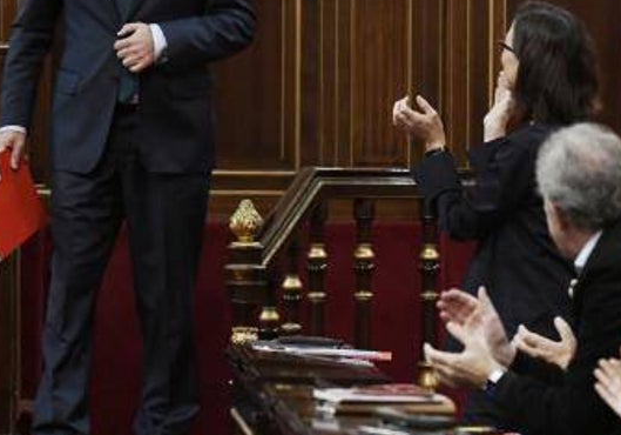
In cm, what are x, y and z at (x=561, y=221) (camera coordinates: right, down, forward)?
(43, 1, 862)

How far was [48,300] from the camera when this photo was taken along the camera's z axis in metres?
12.5

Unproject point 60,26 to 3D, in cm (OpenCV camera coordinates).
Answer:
(-76, -58, 1528)

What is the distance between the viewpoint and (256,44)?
50.5 feet

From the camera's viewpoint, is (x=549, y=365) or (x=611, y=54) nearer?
(x=549, y=365)

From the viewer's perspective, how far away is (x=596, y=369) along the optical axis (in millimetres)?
8067

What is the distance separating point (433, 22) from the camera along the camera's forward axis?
15508 millimetres

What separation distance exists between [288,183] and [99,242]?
314 cm

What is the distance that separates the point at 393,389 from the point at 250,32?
4738 mm

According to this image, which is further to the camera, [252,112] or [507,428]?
[252,112]

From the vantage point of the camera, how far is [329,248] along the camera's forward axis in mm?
14262

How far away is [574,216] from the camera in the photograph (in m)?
8.57

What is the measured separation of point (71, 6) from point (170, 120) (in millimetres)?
386

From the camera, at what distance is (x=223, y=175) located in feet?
49.9

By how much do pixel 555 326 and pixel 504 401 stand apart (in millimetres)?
1306

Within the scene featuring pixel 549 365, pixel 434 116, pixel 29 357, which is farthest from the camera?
pixel 29 357

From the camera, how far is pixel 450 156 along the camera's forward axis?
432 inches

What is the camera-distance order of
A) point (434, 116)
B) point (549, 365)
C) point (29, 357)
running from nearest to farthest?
point (549, 365), point (434, 116), point (29, 357)

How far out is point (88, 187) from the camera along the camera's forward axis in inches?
481

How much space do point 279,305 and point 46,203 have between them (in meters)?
0.99

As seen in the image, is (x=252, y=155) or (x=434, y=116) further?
(x=252, y=155)

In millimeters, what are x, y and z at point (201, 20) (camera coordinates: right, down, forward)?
(-264, -475, 12204)

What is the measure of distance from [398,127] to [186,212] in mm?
3043
